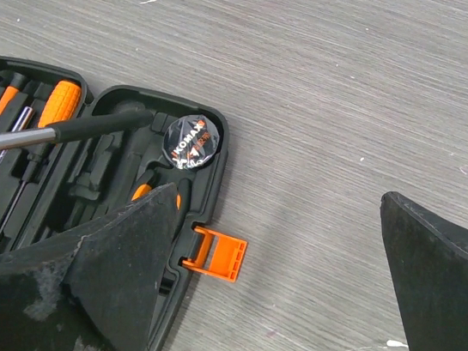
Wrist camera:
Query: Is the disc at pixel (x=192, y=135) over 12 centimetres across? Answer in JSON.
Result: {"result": false}
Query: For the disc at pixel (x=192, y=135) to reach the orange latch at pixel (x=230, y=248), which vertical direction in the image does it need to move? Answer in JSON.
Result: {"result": "down"}
